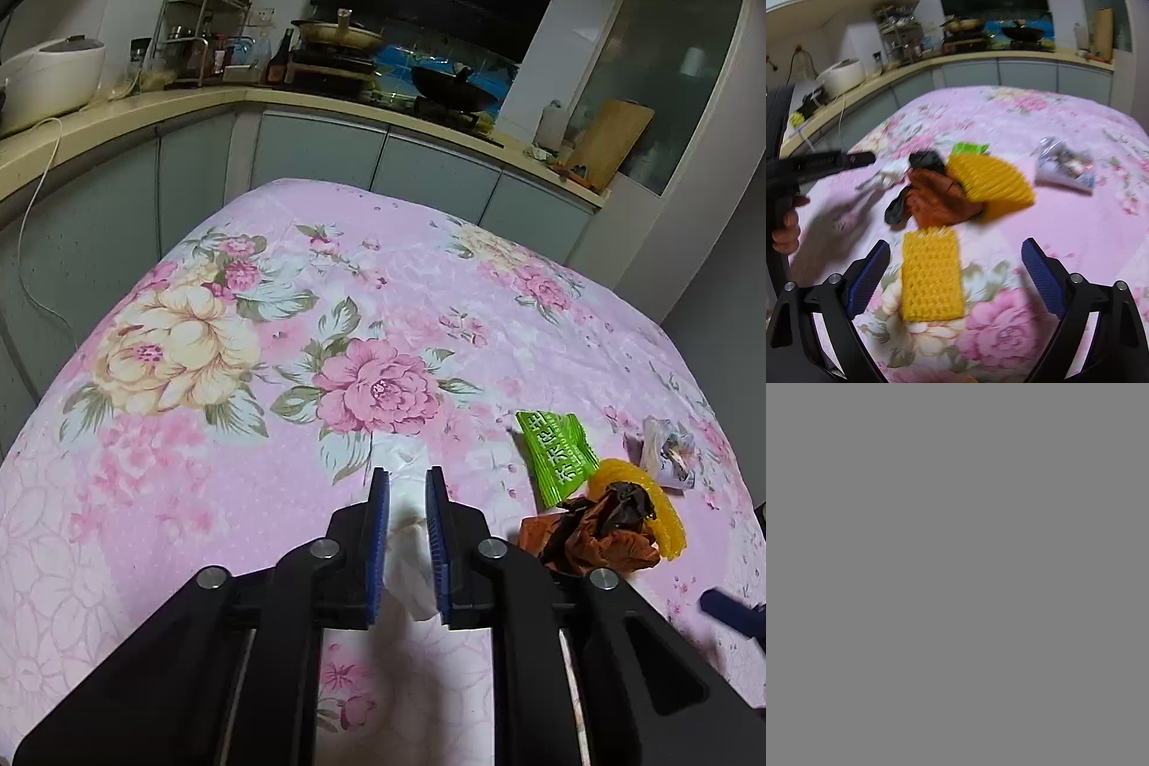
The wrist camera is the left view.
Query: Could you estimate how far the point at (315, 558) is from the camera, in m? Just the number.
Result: 0.072
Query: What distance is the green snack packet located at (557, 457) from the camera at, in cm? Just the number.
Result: 18.5
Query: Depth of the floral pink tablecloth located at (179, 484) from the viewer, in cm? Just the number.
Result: 14.1
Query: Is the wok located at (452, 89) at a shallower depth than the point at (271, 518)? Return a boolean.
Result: false
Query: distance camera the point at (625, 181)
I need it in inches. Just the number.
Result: 33.5
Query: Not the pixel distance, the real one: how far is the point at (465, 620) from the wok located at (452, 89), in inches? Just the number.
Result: 50.1
